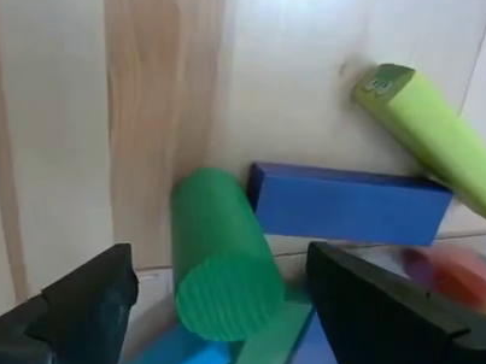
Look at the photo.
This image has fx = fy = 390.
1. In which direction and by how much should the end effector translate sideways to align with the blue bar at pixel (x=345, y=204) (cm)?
Estimate: 4.6 centimetres right.
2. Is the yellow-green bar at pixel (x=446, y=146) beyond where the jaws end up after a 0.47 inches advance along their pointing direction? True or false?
True
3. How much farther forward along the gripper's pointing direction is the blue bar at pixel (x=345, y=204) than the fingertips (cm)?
Close to 3.7 centimetres.
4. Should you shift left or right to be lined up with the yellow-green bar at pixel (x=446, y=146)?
From what I can see, right.
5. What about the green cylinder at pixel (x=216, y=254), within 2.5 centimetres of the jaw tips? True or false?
True
